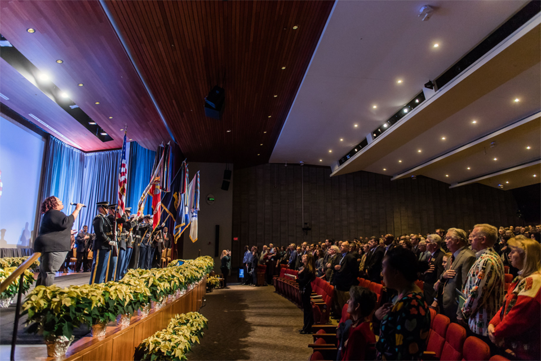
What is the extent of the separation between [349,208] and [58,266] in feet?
56.7

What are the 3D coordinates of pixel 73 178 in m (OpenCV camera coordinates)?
(-7.75, -0.08, 13.45)

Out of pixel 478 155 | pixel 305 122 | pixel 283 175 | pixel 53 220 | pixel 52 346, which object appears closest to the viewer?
pixel 52 346

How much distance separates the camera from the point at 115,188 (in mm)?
14125

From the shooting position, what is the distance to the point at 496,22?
6980 mm

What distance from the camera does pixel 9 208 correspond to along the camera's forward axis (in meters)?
9.98

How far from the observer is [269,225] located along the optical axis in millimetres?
18562

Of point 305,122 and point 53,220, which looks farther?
point 305,122

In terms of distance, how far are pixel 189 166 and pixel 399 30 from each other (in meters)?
12.7

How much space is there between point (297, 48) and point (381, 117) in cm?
567

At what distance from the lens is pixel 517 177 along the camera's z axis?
1798 centimetres

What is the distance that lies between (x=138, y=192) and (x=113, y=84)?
5.82 metres

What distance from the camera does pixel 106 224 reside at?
218 inches

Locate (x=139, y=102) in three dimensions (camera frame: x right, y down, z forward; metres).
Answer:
(-3.48, -2.06, 9.08)

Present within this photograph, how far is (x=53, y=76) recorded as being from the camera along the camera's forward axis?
7.81 meters

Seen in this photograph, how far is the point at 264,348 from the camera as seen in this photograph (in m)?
4.71

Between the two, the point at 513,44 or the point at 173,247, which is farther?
the point at 173,247

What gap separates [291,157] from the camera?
58.9 feet

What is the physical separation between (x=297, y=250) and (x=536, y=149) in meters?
10.5

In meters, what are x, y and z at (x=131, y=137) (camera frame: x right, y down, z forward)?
(-4.77, -1.46, 11.73)

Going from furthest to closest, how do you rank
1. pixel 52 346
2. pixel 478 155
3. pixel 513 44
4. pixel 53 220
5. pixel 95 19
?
pixel 478 155 > pixel 513 44 > pixel 95 19 > pixel 53 220 > pixel 52 346

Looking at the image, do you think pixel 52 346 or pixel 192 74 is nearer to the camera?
pixel 52 346

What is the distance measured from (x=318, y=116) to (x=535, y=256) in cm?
1015
